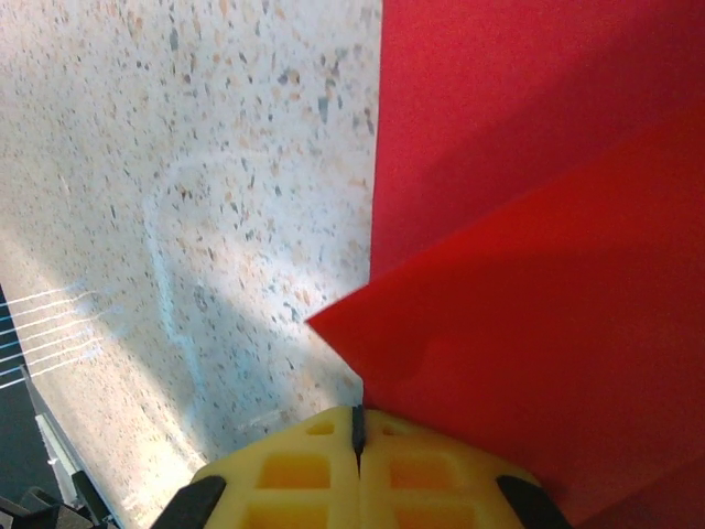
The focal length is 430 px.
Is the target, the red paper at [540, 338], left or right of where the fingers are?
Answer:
right
